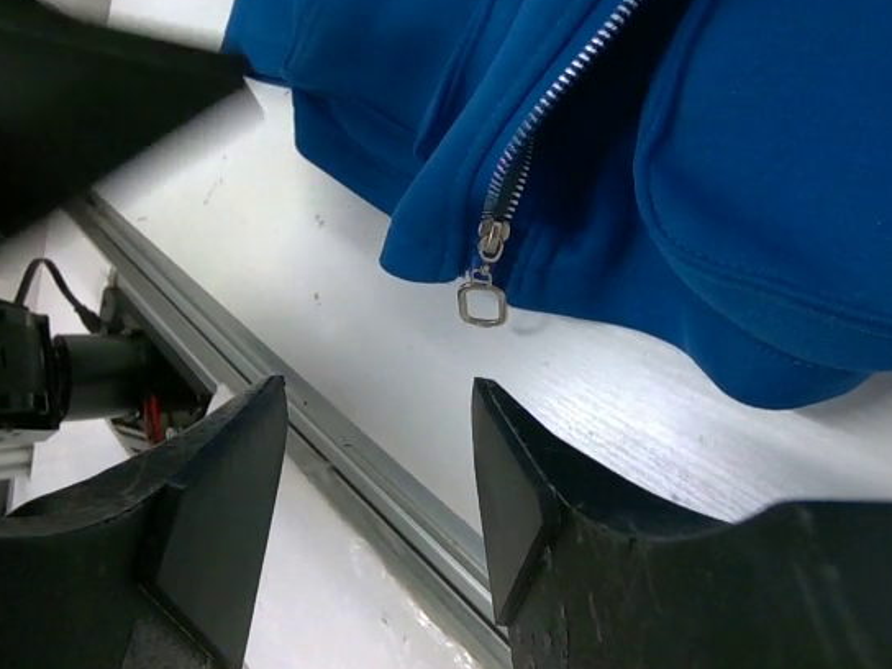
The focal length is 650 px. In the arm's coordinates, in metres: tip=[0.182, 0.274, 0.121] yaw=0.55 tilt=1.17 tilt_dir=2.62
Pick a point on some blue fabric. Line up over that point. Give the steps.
Blue fabric: pixel (717, 205)
Spot straight below the gripper: (616, 382)
Gap right in the image ≈ 0.052 m
Gap up in the image ≈ 0.044 m
Image right, in the arm's axes = (cos(yaw), sin(yaw)) = (cos(0.55), sin(0.55)) = (0.853, 0.523)
Image up, in the arm's axes = (-sin(yaw), cos(yaw)) = (-0.523, 0.853)
Move = gap right × image right + gap up × image up = 0.052 × (0.853, 0.523) + 0.044 × (-0.523, 0.853) = (0.021, 0.065) m
Target = tip + move = (0.182, 0.274) + (0.021, 0.065) = (0.203, 0.339) m
Length of the move = √(0.021² + 0.065²) = 0.068 m
Lined up to begin with (within 0.02 m)? 0.068 ≥ 0.02, so no
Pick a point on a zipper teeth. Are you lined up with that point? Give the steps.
Zipper teeth: pixel (512, 168)
Spot straight below the gripper: (616, 382)
Gap right in the image ≈ -0.001 m
Gap up in the image ≈ 0.064 m
Image right, in the arm's axes = (cos(yaw), sin(yaw)) = (cos(0.55), sin(0.55)) = (0.853, 0.523)
Image up, in the arm's axes = (-sin(yaw), cos(yaw)) = (-0.523, 0.853)
Move = gap right × image right + gap up × image up = -0.001 × (0.853, 0.523) + 0.064 × (-0.523, 0.853) = (-0.034, 0.054) m
Target = tip + move = (0.182, 0.274) + (-0.034, 0.054) = (0.148, 0.328) m
Length of the move = √((-0.034)² + 0.054²) = 0.064 m
Lined up (within 0.02 m)? 0.064 ≥ 0.02, so no
